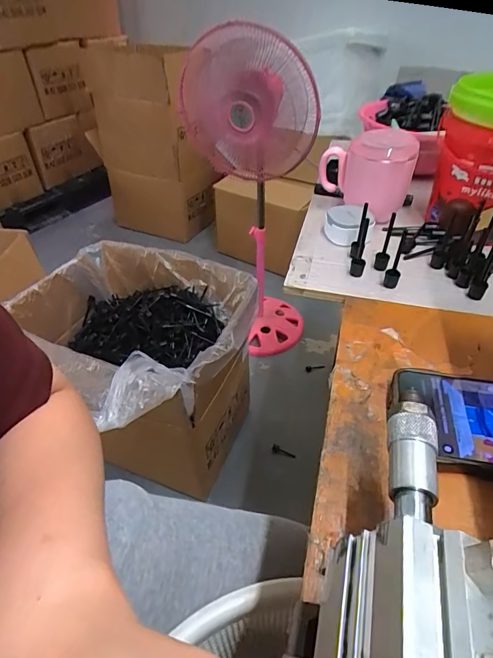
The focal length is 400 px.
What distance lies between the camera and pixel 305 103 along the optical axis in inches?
36.09

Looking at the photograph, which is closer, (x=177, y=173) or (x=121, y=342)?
(x=121, y=342)

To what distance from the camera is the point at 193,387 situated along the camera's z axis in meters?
0.698

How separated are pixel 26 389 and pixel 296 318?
4.005 ft

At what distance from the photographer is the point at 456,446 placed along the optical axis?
0.265m

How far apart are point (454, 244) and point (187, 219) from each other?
1557mm

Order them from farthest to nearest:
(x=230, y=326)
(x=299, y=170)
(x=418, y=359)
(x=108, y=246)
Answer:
(x=299, y=170) > (x=108, y=246) > (x=230, y=326) > (x=418, y=359)

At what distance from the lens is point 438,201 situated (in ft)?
1.594

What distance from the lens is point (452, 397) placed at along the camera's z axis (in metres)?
0.296

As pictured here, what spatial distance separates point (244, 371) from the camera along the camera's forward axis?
999 mm

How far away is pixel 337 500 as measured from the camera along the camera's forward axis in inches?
9.85

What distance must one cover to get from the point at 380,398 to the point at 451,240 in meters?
0.254

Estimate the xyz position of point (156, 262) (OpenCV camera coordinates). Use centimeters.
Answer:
(-21.9, -16.2, 98.2)

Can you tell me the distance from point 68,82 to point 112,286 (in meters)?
1.563

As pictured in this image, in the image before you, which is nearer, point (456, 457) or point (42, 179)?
point (456, 457)

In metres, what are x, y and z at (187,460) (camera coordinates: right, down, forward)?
(-0.119, 0.265, 0.811)

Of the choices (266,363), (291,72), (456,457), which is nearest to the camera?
(456,457)

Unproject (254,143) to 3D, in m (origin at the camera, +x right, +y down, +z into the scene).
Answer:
(0.017, -0.424, 0.925)

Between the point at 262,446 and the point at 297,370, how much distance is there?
29.3cm

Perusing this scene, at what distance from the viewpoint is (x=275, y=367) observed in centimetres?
130.0

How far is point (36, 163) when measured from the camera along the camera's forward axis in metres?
2.032

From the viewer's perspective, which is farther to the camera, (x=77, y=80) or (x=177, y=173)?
(x=77, y=80)

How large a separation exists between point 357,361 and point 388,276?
120mm
